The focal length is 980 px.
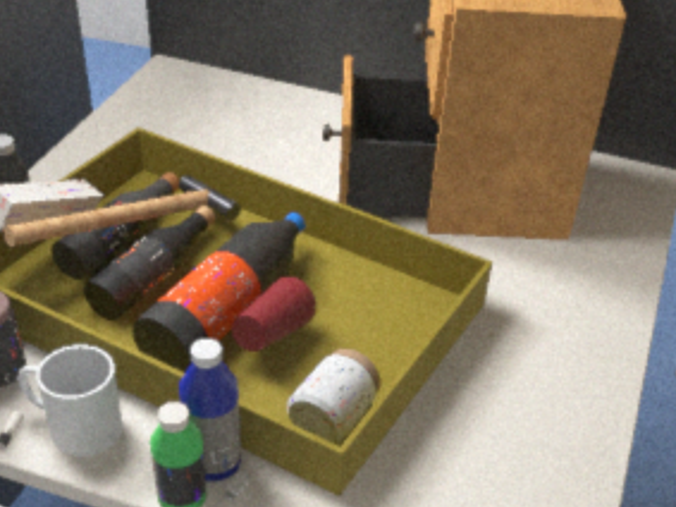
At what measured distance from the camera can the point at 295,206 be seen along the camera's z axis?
1.449 m

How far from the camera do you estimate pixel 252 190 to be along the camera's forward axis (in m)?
1.477

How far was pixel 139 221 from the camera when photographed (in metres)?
1.413

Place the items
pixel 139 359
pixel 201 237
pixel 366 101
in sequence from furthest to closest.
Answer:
1. pixel 366 101
2. pixel 201 237
3. pixel 139 359

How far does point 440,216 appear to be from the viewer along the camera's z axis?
1.466 metres

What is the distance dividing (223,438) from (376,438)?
0.186 m

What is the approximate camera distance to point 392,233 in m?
1.376

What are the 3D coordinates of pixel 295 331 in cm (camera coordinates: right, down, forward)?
(-5.7, 10.3, 129.8)

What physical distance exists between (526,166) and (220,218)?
0.457 meters

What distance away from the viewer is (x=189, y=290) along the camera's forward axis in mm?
1219

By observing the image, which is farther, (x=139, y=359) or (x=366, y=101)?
(x=366, y=101)

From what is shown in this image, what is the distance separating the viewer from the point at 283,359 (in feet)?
4.114

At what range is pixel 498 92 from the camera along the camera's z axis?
1.341 meters

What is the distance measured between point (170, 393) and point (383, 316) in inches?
12.75

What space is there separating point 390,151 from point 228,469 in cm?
55.0

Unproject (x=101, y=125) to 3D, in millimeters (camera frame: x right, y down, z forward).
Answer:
(-398, -212, 1687)
